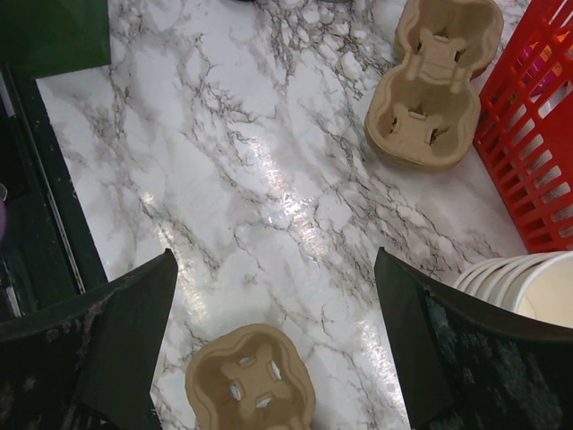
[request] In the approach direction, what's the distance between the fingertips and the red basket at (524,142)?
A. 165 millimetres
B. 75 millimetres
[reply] A.
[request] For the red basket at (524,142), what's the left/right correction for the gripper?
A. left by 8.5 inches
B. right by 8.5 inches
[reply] B.
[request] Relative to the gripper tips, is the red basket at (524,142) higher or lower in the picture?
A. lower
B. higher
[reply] B.
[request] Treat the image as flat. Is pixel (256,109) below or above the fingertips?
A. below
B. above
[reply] B.
